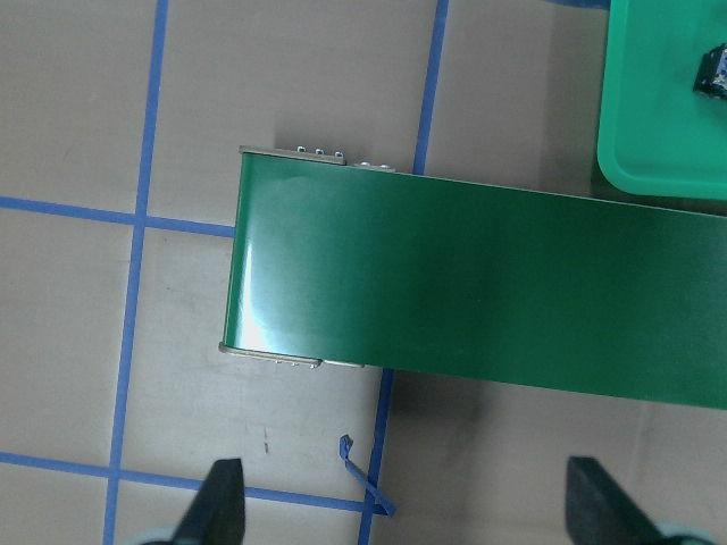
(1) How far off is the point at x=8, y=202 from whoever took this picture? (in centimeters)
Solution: 46.9
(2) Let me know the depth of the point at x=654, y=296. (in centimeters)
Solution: 40.1
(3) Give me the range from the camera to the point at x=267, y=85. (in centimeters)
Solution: 45.9
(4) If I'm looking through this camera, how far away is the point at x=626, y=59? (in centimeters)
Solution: 45.2
